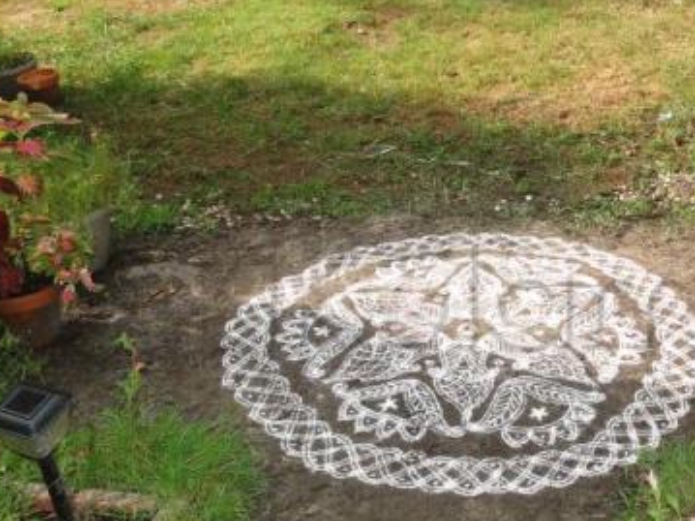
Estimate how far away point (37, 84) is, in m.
5.254
